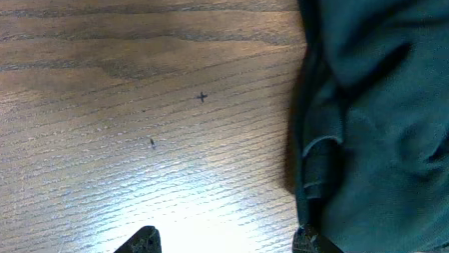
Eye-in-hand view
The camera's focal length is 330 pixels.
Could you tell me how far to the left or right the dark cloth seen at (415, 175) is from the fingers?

Best guess: 4 in right.

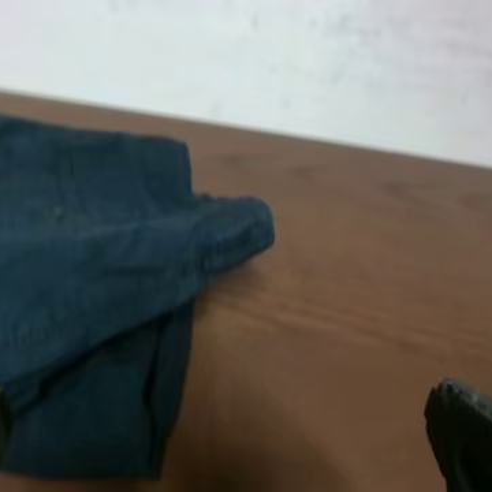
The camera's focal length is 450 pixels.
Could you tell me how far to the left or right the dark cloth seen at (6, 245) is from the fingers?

Best guess: 4 in left.

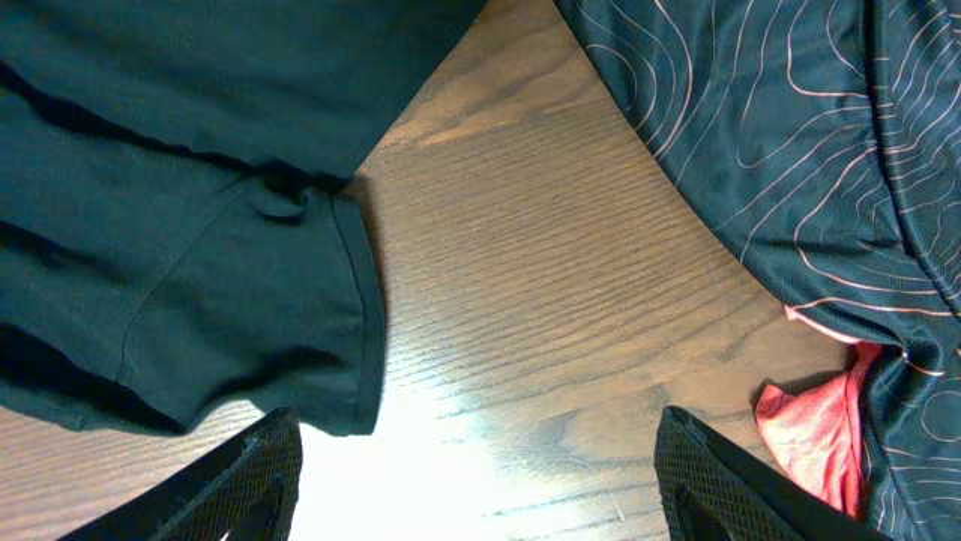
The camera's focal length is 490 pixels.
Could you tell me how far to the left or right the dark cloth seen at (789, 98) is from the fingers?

Best guess: 7 in right.

